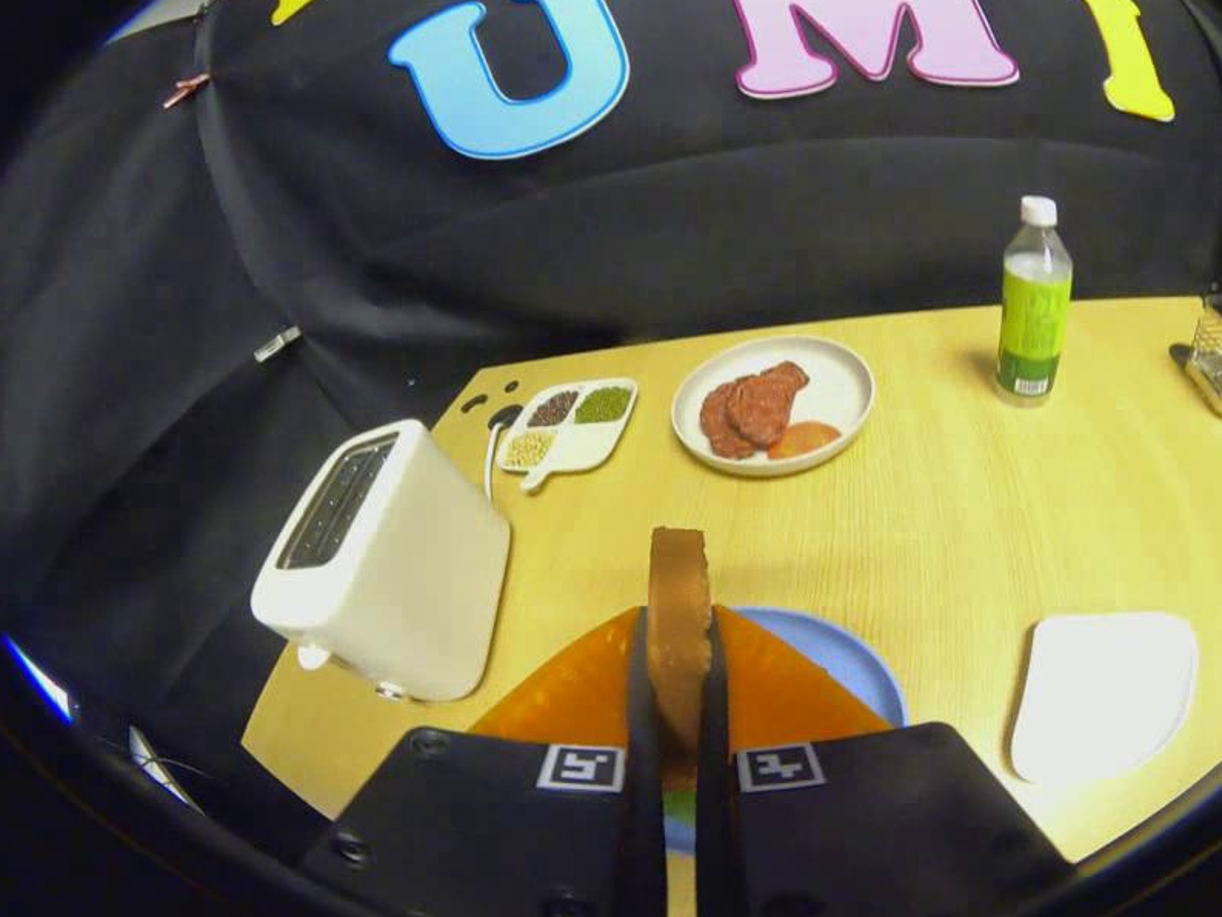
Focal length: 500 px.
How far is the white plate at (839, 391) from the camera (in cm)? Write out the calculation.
True size: about 20.4 cm
Edge pixels: (673, 426), (875, 386)
Size in pixels = sqrt((875 - 673)^2 + (426 - 386)^2) = 206 px
Distance = focal length * true size / size in pixels = 500 * 20.4 / 206 = 49.5 cm
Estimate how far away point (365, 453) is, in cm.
34.7
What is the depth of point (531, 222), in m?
0.607
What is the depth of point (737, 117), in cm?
47.2
